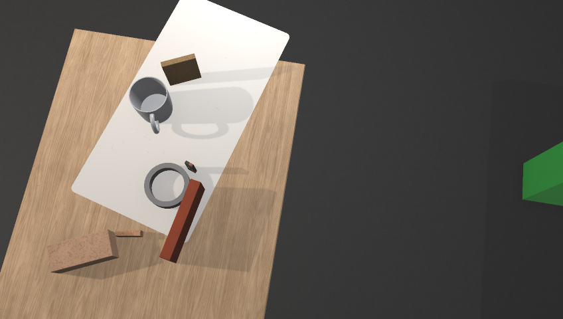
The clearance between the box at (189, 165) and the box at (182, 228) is 1 inch.
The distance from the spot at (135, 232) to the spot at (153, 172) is 5 inches.
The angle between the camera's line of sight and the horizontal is 74°.
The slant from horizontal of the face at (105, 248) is 0°.
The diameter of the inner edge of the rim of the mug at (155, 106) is 3 inches.
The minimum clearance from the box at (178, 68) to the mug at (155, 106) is 1 inch.
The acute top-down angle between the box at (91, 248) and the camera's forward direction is 71°.
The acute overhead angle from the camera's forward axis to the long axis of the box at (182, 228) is 15°.
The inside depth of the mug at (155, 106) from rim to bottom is 3 inches.
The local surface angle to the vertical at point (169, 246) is 90°.
